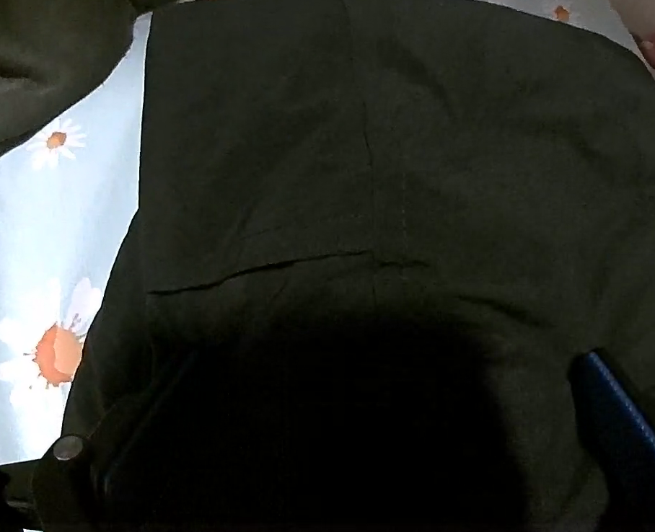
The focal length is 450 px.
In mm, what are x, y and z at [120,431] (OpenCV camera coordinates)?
(-44, 35, 80)

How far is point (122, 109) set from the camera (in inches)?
8.82

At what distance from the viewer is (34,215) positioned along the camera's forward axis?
18.3cm

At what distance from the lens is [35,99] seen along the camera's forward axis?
0.685 ft

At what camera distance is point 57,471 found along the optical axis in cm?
6.4

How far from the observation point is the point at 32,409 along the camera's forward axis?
6.12 inches

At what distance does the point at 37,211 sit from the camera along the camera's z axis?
18.4 cm

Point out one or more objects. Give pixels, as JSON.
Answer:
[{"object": "dark garment", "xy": [402, 132]}]

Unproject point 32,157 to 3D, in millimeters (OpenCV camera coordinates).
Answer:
(-160, -53, 191)

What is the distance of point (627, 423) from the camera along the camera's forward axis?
0.08m

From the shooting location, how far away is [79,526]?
5.3cm
